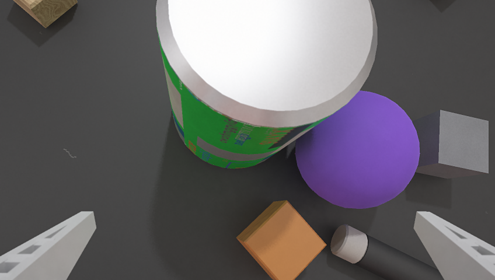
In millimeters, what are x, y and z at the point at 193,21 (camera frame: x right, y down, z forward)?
(-16, -36, 100)

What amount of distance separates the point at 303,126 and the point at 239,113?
0.021 meters

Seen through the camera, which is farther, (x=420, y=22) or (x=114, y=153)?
(x=420, y=22)

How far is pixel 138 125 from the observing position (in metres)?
0.200

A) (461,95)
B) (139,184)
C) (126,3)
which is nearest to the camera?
(139,184)

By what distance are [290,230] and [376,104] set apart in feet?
0.248

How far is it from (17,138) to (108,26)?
85 mm

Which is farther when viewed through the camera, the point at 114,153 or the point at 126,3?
the point at 126,3

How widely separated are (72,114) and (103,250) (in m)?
0.079

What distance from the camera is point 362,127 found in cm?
15.5

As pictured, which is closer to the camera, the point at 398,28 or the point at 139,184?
the point at 139,184

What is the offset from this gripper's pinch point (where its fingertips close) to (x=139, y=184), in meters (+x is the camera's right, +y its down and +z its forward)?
(-0.064, 0.003, 0.098)

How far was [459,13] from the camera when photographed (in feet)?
0.846

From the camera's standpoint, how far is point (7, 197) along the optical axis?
181 mm

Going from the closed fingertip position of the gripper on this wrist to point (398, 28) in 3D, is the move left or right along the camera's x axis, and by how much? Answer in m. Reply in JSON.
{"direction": "right", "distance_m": 0.109}

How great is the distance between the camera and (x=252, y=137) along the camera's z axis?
4.58 inches

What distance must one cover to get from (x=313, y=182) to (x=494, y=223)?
146 millimetres

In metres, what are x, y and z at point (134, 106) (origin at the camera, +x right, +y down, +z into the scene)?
(-0.068, -0.021, 0.202)

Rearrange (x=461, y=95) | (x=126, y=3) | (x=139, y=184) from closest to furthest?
(x=139, y=184)
(x=126, y=3)
(x=461, y=95)

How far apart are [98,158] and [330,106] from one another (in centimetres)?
14.4

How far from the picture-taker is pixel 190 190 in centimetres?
19.7

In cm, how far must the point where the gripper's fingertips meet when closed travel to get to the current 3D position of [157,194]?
11.2

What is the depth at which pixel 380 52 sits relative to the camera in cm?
23.9

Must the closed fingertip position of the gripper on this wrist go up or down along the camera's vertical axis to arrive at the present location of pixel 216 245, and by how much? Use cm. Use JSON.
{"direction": "down", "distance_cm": 3.8}

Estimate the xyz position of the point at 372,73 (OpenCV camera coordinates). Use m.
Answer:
(0.088, -0.047, 0.234)

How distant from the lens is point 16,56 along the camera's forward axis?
0.646 ft

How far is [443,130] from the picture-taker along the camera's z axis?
0.196m
